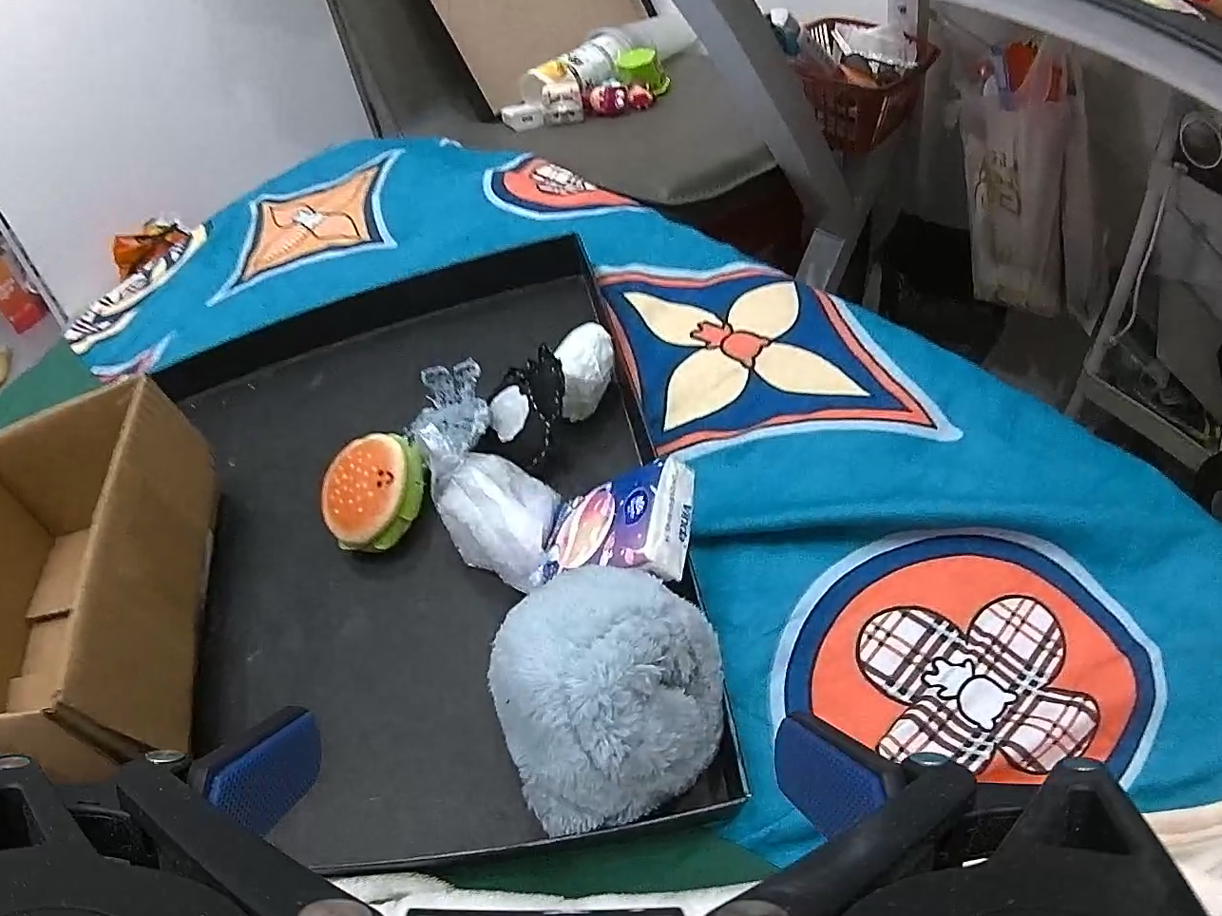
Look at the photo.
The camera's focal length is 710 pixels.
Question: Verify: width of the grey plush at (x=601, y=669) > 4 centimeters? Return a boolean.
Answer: True

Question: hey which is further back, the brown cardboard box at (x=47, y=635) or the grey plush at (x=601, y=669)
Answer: brown cardboard box

